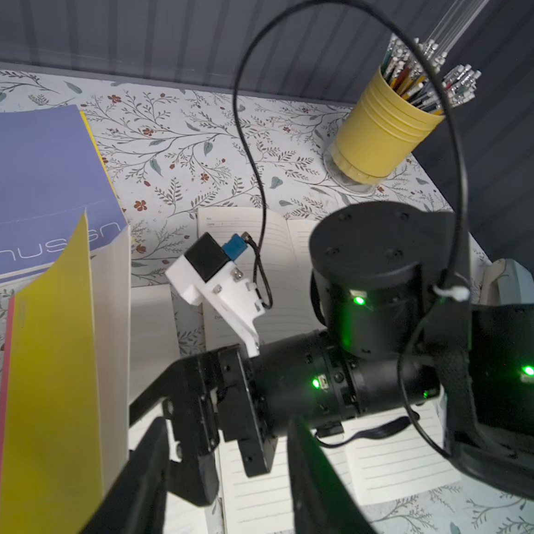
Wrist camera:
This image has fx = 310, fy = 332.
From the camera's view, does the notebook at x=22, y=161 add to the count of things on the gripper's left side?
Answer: Yes.
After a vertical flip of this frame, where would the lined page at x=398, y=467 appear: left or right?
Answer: Right.
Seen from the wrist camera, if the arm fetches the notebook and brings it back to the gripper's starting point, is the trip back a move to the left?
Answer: No.
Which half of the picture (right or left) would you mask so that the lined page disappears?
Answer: Right.
